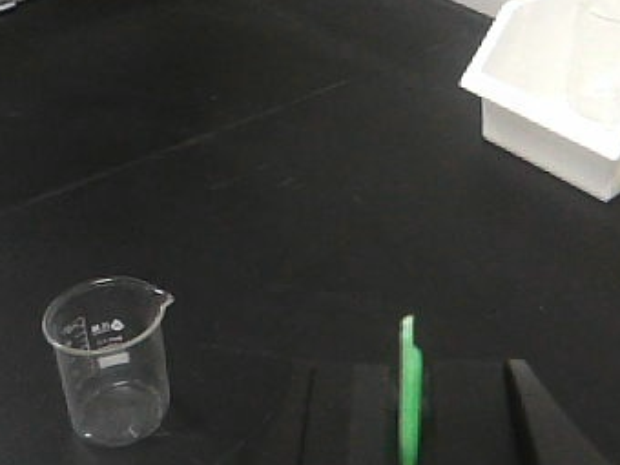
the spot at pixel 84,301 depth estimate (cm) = 49
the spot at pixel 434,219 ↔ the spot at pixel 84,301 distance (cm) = 27
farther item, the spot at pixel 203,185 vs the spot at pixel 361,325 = spot at pixel 203,185
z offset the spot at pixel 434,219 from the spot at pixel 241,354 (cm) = 10
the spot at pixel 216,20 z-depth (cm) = 93
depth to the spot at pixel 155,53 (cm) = 87
